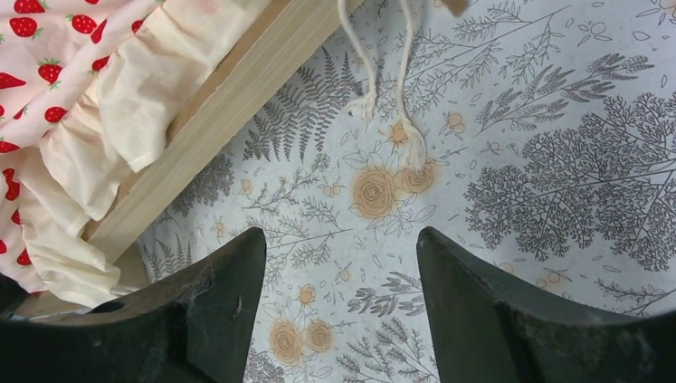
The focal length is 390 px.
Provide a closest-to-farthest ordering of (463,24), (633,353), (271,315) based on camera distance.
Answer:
(633,353), (463,24), (271,315)

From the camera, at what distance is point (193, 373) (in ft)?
0.26

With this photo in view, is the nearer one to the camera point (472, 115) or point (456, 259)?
point (456, 259)

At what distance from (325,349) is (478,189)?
196mm

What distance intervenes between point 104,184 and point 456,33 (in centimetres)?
31.0

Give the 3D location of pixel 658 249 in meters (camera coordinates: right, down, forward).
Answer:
(0.189, 0.034, 0.226)

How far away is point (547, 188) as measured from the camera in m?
0.26

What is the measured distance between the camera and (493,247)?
27.8 centimetres

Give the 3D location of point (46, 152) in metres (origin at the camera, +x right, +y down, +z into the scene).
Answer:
(-0.247, -0.033, 0.331)

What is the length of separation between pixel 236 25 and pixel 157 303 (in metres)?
0.23

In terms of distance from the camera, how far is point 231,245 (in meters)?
0.12

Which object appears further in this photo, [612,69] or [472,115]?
[472,115]

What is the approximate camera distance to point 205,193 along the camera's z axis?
1.493 ft

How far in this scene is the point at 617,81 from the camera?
241 mm

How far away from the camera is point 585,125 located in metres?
0.25

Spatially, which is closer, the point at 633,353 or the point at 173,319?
the point at 633,353

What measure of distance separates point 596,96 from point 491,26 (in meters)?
0.09

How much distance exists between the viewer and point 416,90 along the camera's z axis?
316 mm

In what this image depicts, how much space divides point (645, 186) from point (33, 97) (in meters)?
0.45

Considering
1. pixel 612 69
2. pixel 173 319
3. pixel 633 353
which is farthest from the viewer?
pixel 612 69

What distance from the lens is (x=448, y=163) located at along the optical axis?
299 mm

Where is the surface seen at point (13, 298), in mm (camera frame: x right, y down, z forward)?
(-319, 105, 385)

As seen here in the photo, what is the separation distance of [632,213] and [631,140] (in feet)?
0.15
